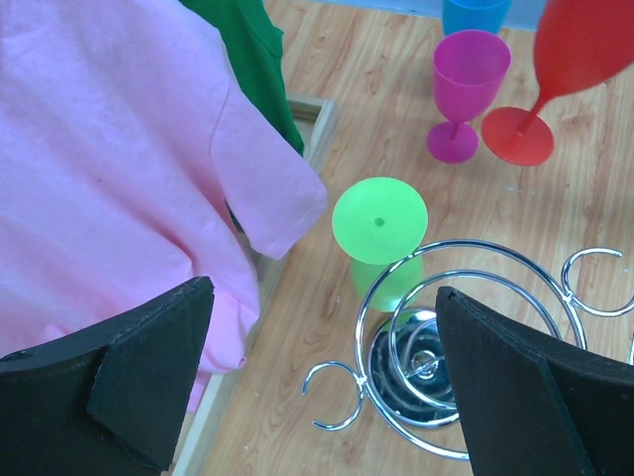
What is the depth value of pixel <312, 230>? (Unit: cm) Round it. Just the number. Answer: 58
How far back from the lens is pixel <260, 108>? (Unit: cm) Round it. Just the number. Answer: 45
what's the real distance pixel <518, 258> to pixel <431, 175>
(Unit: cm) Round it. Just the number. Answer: 32
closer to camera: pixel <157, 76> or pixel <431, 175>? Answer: pixel <157, 76>
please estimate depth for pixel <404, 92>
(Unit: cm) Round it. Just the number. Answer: 63
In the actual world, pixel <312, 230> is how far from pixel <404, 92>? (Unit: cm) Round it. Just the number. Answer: 28
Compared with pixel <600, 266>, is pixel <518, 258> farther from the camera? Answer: No
